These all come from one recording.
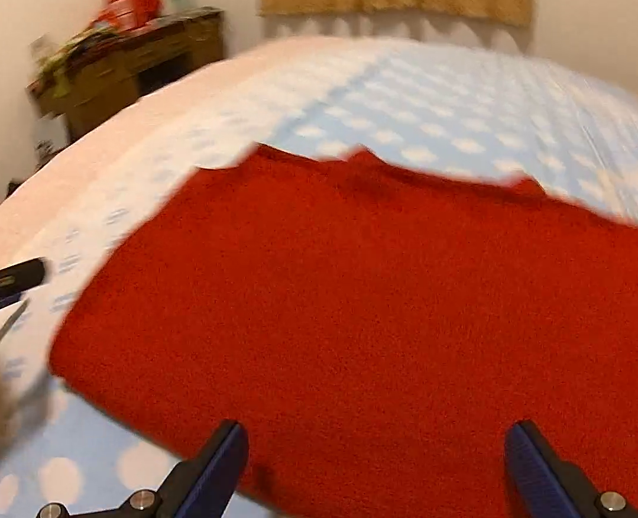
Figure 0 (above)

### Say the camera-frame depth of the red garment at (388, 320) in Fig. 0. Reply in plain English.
Looks like 17.4 centimeters.

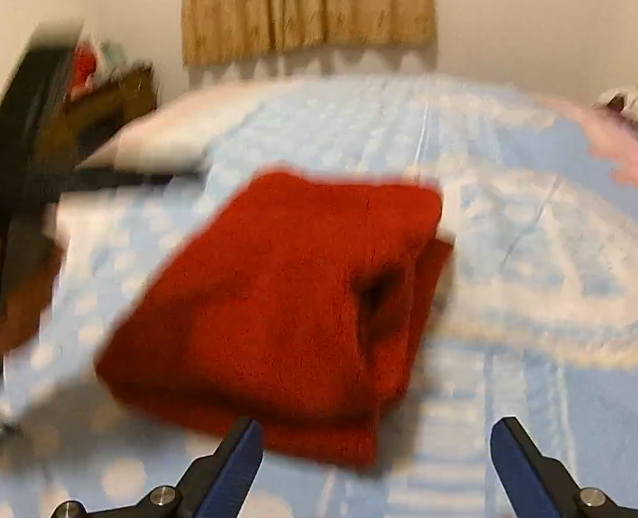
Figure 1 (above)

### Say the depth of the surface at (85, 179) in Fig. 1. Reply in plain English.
Maybe 14.1 centimeters.

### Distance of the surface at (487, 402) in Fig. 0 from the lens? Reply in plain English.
The camera is 13.3 centimeters from the surface at (487, 402) in Fig. 0.

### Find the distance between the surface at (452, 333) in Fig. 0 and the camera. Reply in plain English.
16.4 centimeters.

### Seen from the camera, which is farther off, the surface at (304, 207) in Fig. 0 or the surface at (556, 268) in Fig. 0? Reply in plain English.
The farther one is the surface at (304, 207) in Fig. 0.

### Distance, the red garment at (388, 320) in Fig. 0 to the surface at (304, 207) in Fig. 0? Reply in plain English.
About 12.6 centimeters, straight-line.

